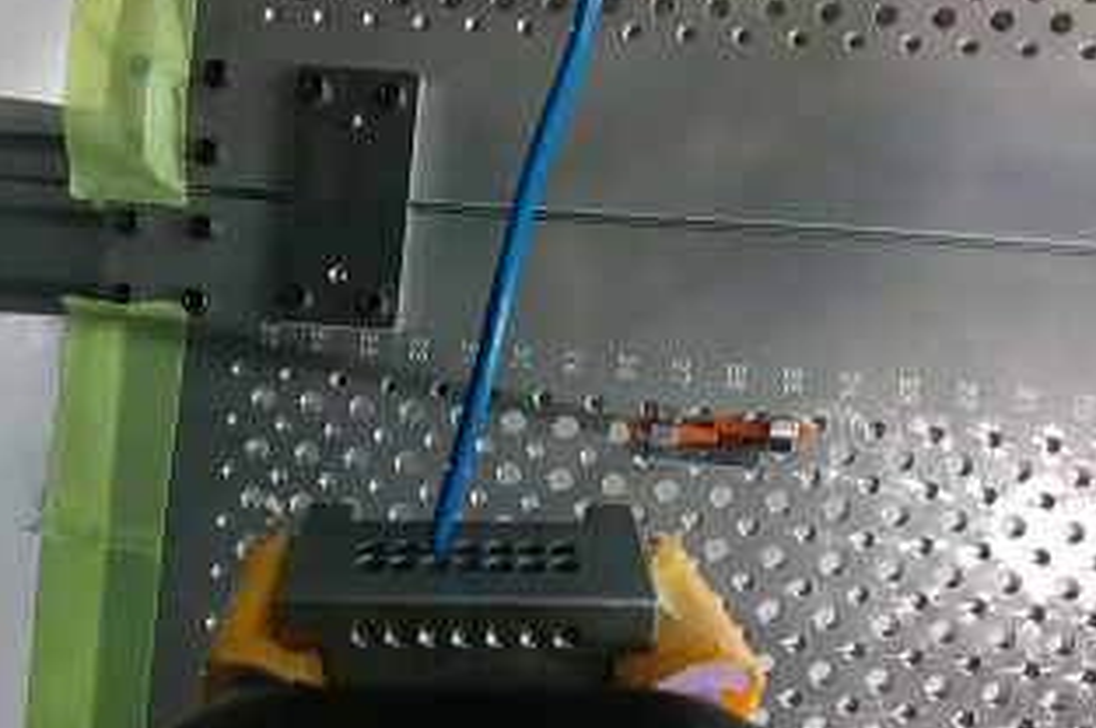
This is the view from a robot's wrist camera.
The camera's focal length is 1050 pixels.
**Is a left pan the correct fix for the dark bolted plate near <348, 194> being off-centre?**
Yes

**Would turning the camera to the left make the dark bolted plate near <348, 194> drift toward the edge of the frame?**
No

